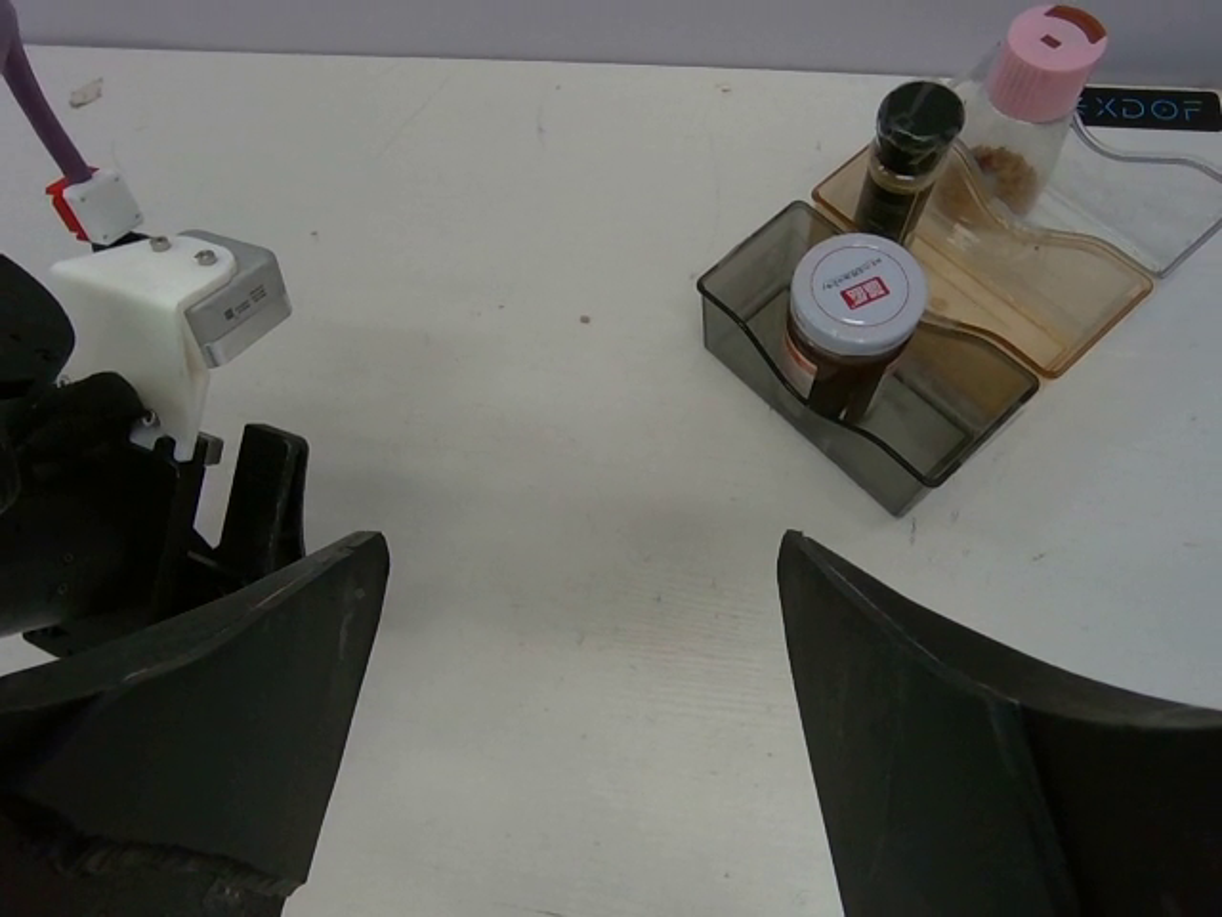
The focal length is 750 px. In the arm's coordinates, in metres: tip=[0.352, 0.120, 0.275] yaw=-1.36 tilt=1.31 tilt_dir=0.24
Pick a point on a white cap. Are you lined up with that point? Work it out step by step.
White cap: at (860, 295)
Where the gripper would land, going straight down: (660, 704)
Offset right in the image ≈ 0.102 m
Offset up in the image ≈ 0.167 m
Image right, in the arm's axes = (cos(yaw), sin(yaw)) = (cos(-1.36), sin(-1.36)) = (0.209, -0.978)
Image up, in the arm's axes = (-sin(yaw), cos(yaw)) = (0.978, 0.209)
Move = offset right × image right + offset up × image up = 0.102 × (0.209, -0.978) + 0.167 × (0.978, 0.209) = (0.185, -0.065) m
Goal = tip + move = (0.352, 0.120) + (0.185, -0.065) = (0.537, 0.055) m
Distance to move = √(0.185² + (-0.065)²) = 0.196 m
Lined up (within 0.02 m)? 0.196 ≥ 0.02, so no
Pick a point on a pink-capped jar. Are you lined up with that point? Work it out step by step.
Pink-capped jar: at (1020, 119)
Where the gripper would land, going straight down: (660, 704)
Offset right in the image ≈ 0.204 m
Offset up in the image ≈ 0.285 m
Image right, in the arm's axes = (cos(yaw), sin(yaw)) = (cos(-1.36), sin(-1.36)) = (0.209, -0.978)
Image up, in the arm's axes = (-sin(yaw), cos(yaw)) = (0.978, 0.209)
Move = offset right × image right + offset up × image up = 0.204 × (0.209, -0.978) + 0.285 × (0.978, 0.209) = (0.321, -0.140) m
Goal = tip + move = (0.352, 0.120) + (0.321, -0.140) = (0.673, -0.020) m
Distance to move = √(0.321² + (-0.140)²) = 0.350 m
Lined up (within 0.02 m)? 0.350 ≥ 0.02, so no
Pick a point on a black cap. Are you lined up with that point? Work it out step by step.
Black cap: at (923, 115)
Where the gripper would land, going straight down: (660, 704)
Offset right in the image ≈ 0.143 m
Offset up in the image ≈ 0.263 m
Image right, in the arm's axes = (cos(yaw), sin(yaw)) = (cos(-1.36), sin(-1.36)) = (0.209, -0.978)
Image up, in the arm's axes = (-sin(yaw), cos(yaw)) = (0.978, 0.209)
Move = offset right × image right + offset up × image up = 0.143 × (0.209, -0.978) + 0.263 × (0.978, 0.209) = (0.287, -0.085) m
Goal = tip + move = (0.352, 0.120) + (0.287, -0.085) = (0.639, 0.035) m
Distance to move = √(0.287² + (-0.085)²) = 0.299 m
Lined up (within 0.02 m)? 0.299 ≥ 0.02, so no
